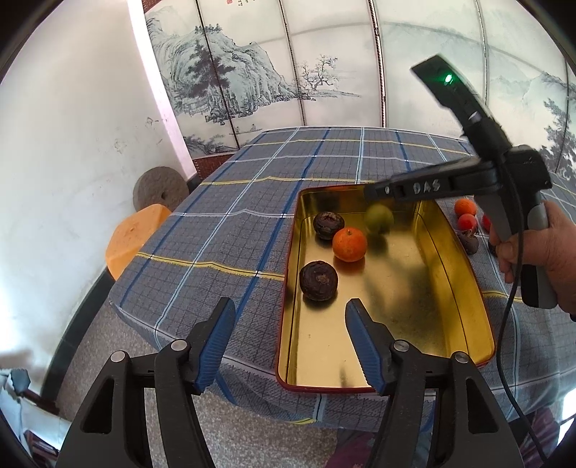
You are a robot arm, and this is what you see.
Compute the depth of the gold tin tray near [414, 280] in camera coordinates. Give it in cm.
The depth is 21.3 centimeters.
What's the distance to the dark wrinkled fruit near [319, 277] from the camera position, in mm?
It's about 210 millimeters away.
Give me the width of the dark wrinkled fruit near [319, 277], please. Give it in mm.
38 millimeters, roughly.
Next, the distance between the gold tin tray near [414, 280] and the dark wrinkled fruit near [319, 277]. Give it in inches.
It's about 4.3 inches.
